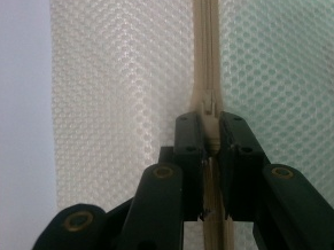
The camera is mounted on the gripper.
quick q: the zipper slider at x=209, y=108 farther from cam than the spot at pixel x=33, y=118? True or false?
False.
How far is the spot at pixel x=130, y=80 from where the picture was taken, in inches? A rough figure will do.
5 inches.
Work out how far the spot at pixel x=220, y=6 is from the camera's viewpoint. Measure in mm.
102 millimetres.
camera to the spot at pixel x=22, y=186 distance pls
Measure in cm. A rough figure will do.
14 centimetres.
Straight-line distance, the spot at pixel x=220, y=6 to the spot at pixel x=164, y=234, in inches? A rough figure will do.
4 inches.
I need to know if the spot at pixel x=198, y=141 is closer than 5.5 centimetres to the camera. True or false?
False.
